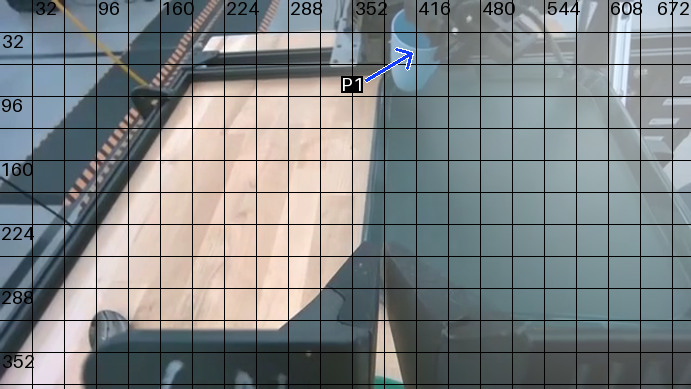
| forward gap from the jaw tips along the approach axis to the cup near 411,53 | 407 millimetres |
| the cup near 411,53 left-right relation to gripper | Right |
